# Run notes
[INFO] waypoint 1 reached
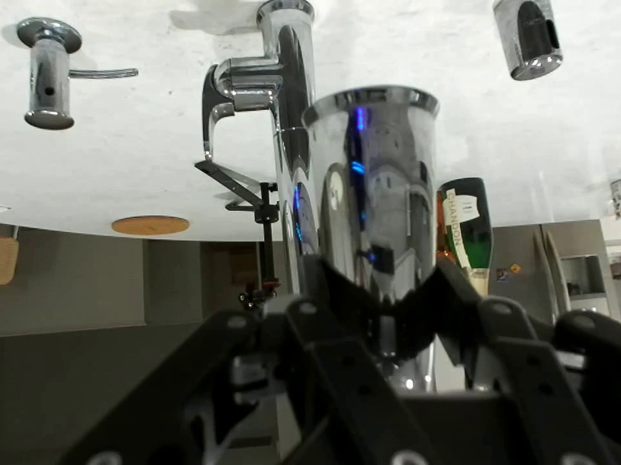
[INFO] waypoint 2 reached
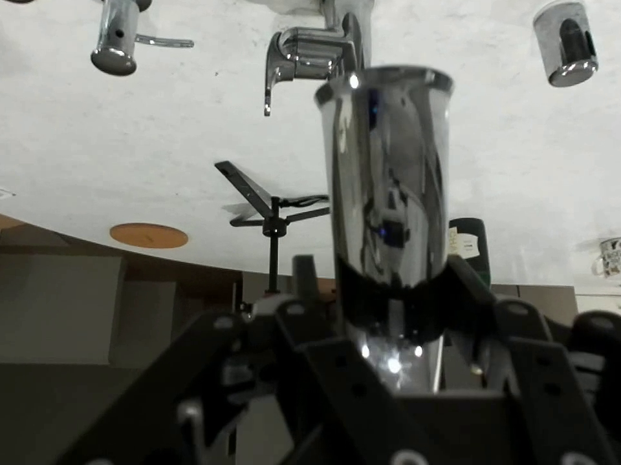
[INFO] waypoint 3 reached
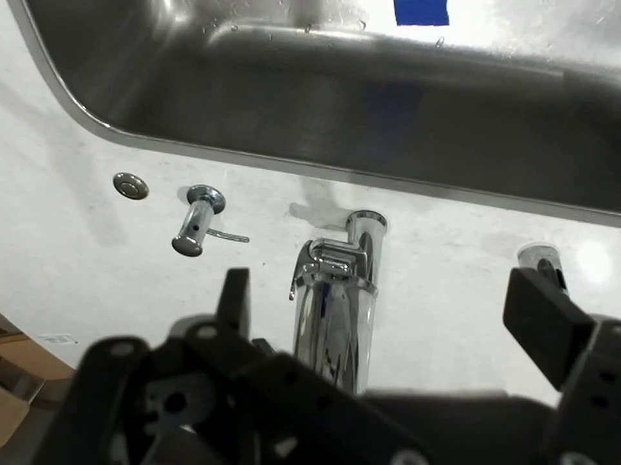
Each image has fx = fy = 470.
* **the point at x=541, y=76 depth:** 64.5 cm.
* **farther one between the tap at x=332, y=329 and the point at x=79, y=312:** The point at x=79, y=312.
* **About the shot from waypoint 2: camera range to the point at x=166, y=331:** 587.7 cm.
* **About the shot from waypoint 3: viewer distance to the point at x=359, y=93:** 63.0 cm.
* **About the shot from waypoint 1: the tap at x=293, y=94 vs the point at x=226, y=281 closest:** The tap at x=293, y=94.
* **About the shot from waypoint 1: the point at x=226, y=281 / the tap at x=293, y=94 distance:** 642.1 cm.
